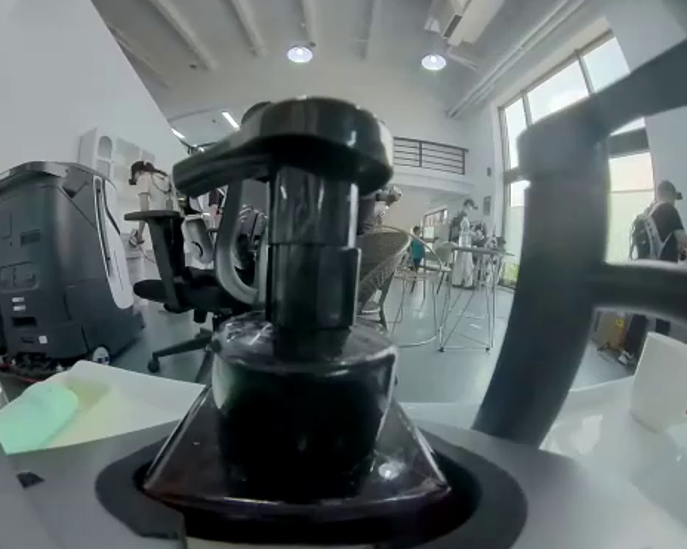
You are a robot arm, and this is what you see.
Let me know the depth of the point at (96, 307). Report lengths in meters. 0.671
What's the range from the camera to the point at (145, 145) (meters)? 1.997
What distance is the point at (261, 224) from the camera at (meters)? 0.925
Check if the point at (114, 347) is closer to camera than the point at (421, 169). Yes
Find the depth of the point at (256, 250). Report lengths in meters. 0.830
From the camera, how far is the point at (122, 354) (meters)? 0.807
